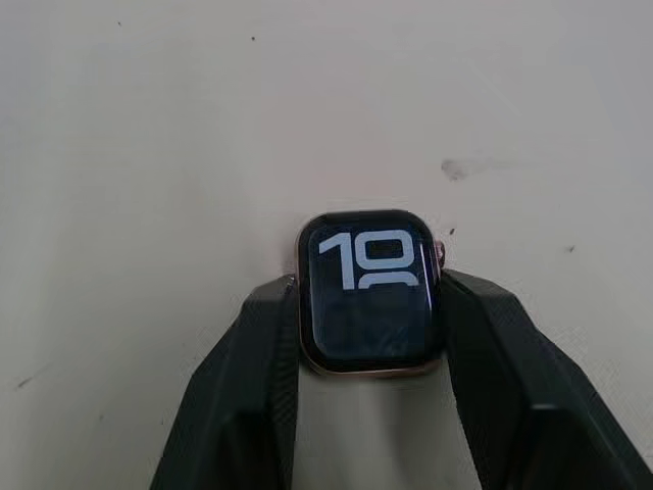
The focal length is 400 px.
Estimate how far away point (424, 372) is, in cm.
10.3
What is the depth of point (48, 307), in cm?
10.8
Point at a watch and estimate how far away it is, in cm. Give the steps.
Pixel: (368, 265)
Endpoints: (366, 212), (373, 375)
Apparent size = √((373 - 366)² + (375 - 212)²) = 163 px
Actual size ≈ 3.9 cm
Depth = focal length × actual size / apparent size = 400 × 3.9 / 163 = 9.6 cm
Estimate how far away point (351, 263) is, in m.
0.096
